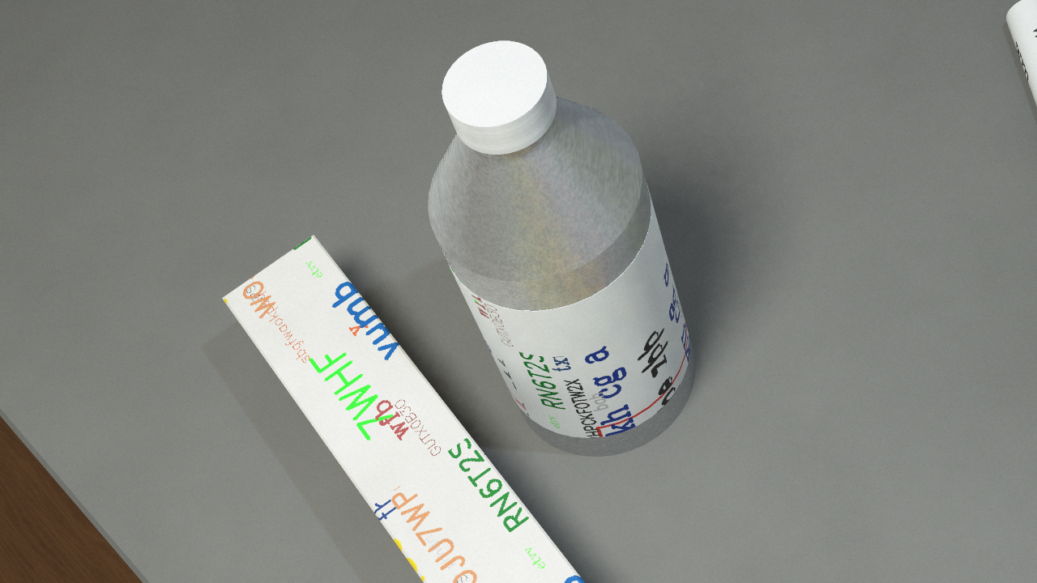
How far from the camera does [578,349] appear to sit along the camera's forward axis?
53.0 cm

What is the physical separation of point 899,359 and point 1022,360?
41 mm

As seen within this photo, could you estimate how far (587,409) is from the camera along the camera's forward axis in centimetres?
56.4

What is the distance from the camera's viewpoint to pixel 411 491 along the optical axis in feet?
1.812

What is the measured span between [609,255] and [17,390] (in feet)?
0.927

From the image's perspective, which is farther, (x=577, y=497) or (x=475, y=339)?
(x=475, y=339)

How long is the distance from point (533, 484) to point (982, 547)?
0.500 ft

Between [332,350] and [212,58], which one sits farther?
[212,58]

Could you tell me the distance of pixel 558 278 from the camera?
49.6cm

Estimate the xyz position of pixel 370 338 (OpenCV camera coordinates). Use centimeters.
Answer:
(-5.1, 1.6, 58.7)

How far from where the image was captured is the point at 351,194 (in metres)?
0.679

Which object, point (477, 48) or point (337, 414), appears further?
point (337, 414)

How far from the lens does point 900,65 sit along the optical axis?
652 millimetres

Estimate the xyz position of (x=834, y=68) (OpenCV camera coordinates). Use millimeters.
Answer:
(122, -87, 658)

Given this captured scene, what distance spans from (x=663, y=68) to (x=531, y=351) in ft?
0.614

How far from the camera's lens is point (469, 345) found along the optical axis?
630 millimetres

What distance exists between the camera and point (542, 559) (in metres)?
0.529
